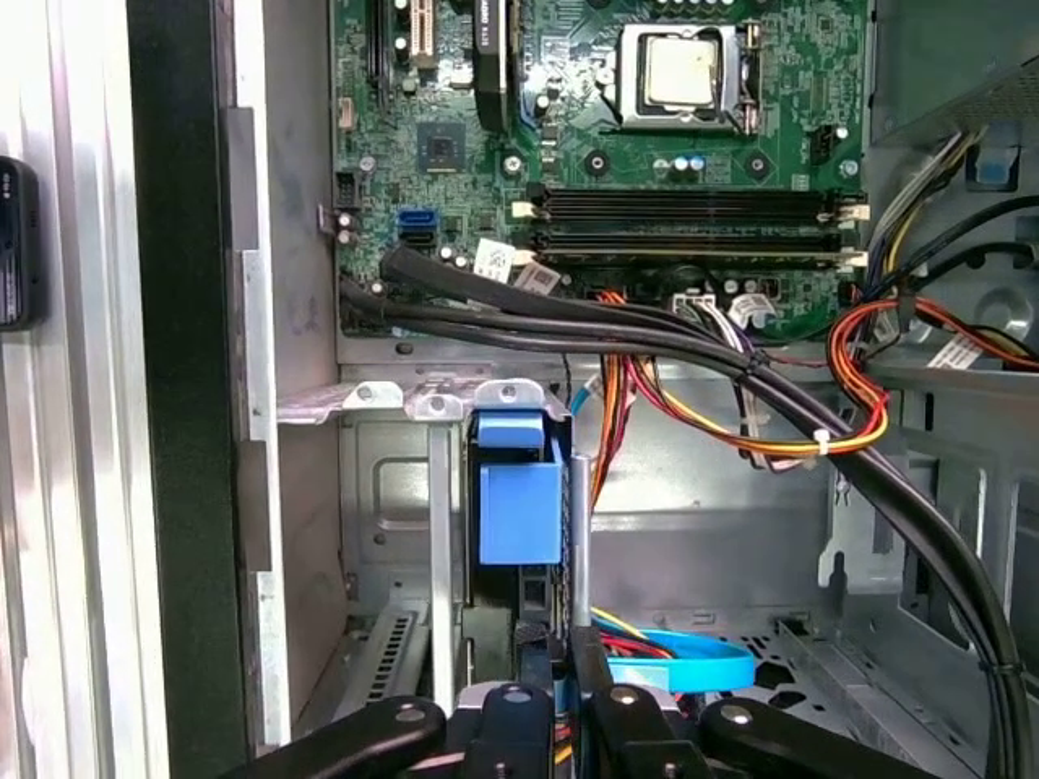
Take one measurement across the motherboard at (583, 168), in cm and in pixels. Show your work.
Physical size ≈ 24.0 cm
Edge pixels: (336, 168), (859, 168)
Size in pixels = 859 - 336 = 523 px
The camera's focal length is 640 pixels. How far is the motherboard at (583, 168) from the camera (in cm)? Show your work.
Distance from the camera = focal length * physical size / size in pixels = 640 * 24.0 / 523 = 29.4 cm
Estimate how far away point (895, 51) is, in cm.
28.7
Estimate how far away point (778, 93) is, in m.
0.294
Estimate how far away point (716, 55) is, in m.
0.286
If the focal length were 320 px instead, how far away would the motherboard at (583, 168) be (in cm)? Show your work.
Distance from the camera = focal length * physical size / size in pixels = 320 * 24.0 / 523 = 14.7 cm
